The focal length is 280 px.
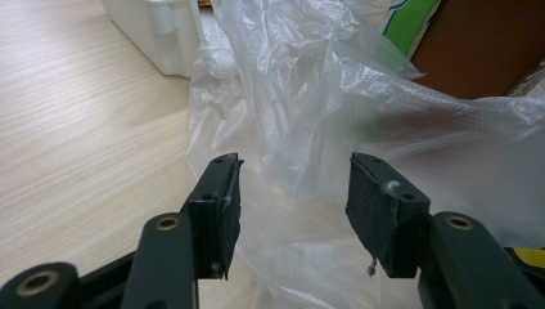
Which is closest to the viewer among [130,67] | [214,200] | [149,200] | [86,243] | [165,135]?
[214,200]

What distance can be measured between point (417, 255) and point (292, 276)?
10.2 cm

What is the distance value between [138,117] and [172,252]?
0.198 meters

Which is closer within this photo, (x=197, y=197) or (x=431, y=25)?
(x=197, y=197)

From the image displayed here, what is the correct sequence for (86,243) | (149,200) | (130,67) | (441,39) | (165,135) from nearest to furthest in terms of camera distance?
1. (441,39)
2. (86,243)
3. (149,200)
4. (165,135)
5. (130,67)

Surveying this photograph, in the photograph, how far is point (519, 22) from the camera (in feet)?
0.378

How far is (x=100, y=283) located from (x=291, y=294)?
116 mm

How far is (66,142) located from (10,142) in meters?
0.036

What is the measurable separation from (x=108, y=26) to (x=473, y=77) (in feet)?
1.153

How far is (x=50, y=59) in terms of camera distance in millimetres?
263

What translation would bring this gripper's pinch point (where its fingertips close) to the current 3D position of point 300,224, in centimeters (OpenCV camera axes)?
(0.8, 3.8, 6.8)

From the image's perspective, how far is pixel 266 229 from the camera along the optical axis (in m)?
0.177

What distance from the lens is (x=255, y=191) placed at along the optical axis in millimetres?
192

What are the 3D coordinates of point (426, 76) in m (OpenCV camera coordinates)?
(0.084, -0.043, 0.151)

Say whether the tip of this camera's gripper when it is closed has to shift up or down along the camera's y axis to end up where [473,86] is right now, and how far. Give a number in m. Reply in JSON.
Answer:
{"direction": "up", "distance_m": 0.041}

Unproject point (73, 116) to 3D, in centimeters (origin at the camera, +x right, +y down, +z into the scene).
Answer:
(-15.9, -3.1, 22.2)

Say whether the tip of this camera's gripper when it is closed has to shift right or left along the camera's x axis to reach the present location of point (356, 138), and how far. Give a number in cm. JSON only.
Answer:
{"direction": "right", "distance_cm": 2.4}

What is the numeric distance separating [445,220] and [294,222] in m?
0.123

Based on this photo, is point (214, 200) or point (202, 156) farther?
point (202, 156)

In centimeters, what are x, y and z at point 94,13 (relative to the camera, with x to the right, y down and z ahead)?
(-21.1, -16.7, 32.7)

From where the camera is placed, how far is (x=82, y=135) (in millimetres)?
210

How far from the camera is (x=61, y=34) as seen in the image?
0.961 ft

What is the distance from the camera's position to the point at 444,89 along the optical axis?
0.484 ft

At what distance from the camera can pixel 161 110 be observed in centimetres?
23.6

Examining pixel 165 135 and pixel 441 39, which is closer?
pixel 441 39

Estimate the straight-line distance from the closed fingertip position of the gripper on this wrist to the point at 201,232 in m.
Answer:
0.051

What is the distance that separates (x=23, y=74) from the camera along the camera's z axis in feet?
0.812
